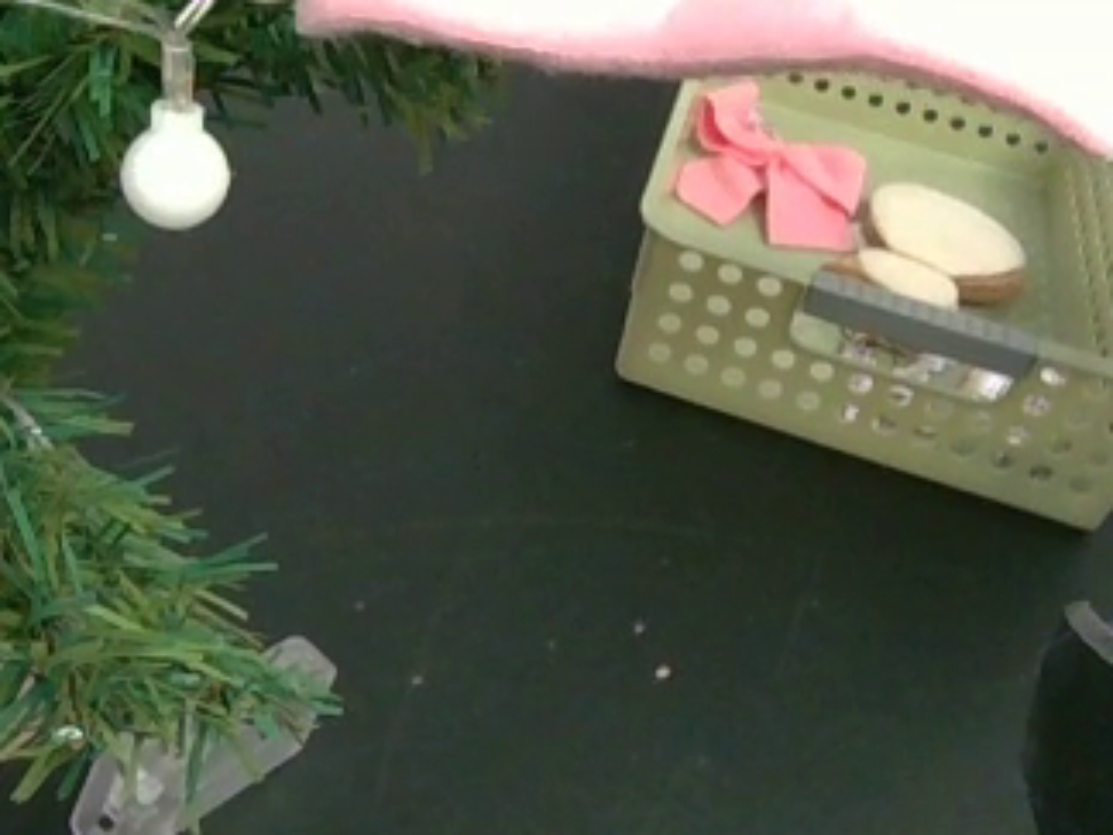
(1) In image pixels, stepping by dx = x of the pink felt bow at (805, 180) minus x of the bulb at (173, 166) moves you which way, right or left?
Solution: right
(2) If the pink felt bow were pushed directly away from the centre of the photo, which way would it move in the image, right or left?
Solution: right
(3) If you were aiming the camera, would you swing it left or right to put the bulb dead centre?
Solution: left
